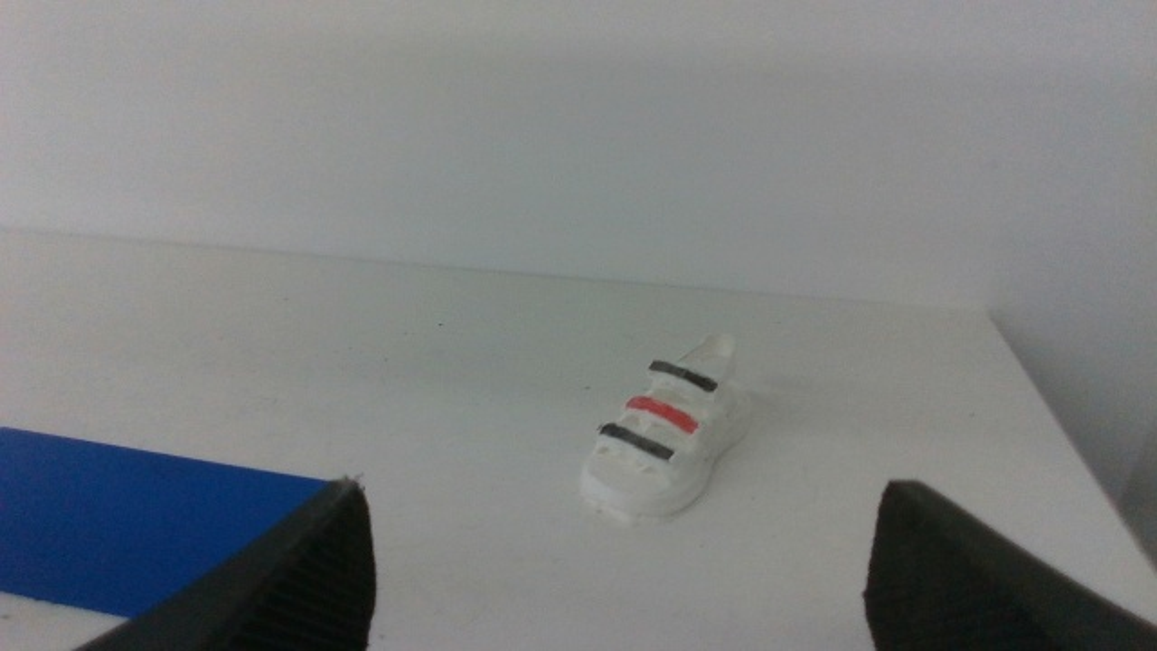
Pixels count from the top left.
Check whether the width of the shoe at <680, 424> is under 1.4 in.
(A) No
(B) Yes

A

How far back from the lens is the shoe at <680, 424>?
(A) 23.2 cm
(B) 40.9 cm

B

